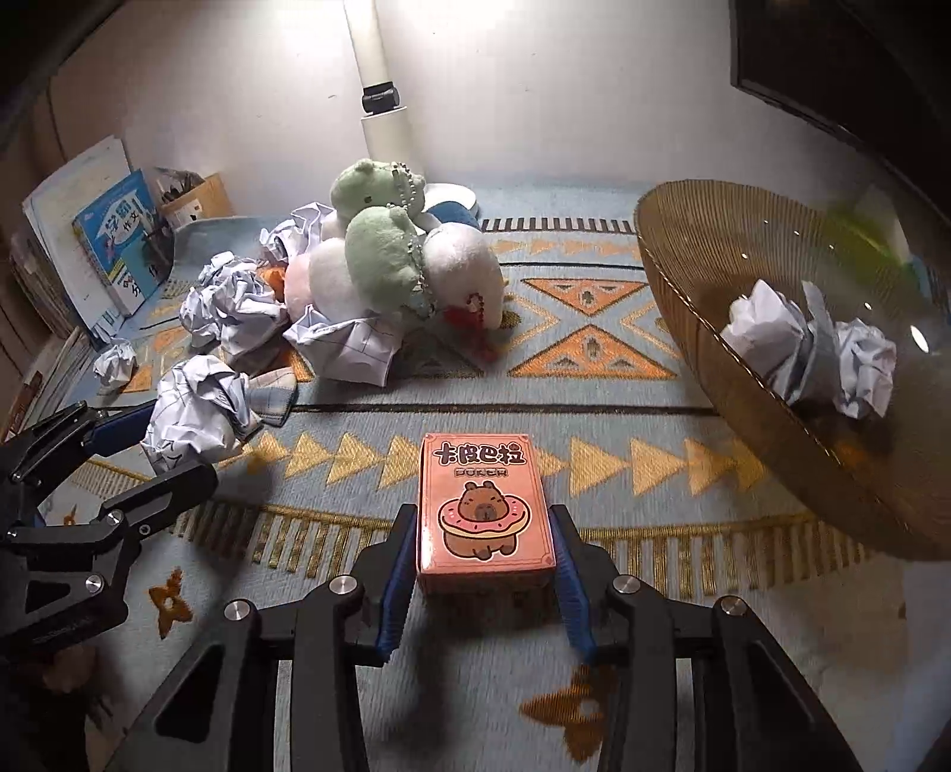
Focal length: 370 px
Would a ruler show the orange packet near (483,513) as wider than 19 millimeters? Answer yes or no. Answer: Yes.
